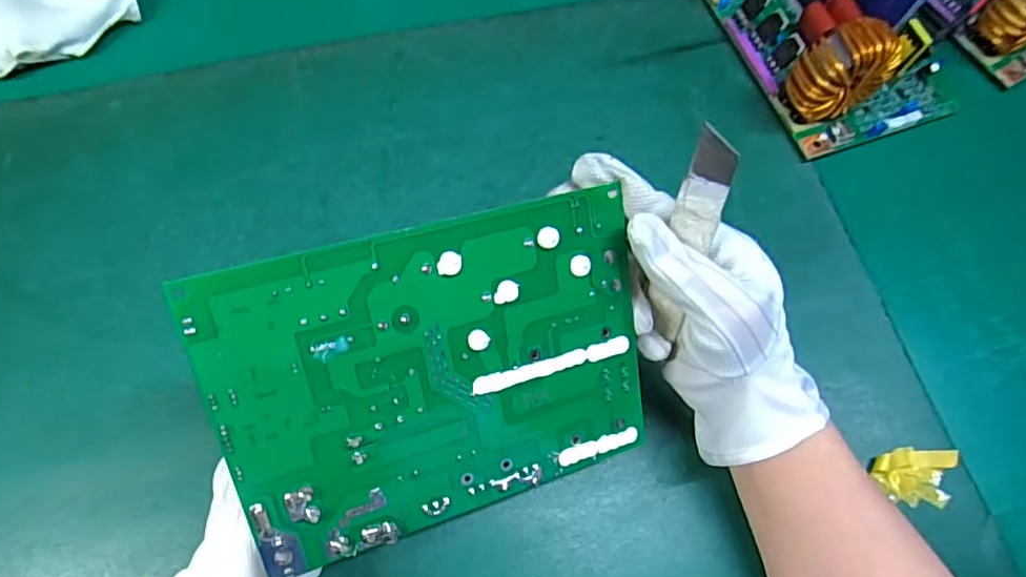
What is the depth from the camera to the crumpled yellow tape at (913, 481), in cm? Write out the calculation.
Edges: (870, 461), (958, 465)
Real span across the view ≈ 5.4 cm
Span in the image = sqrt((958 - 870)^2 + (465 - 461)^2) = 88 px
Focal length ≈ 590 px
Distance from the camera = focal length * real span / span in the image = 590 * 5.4 / 88 = 36.2 cm
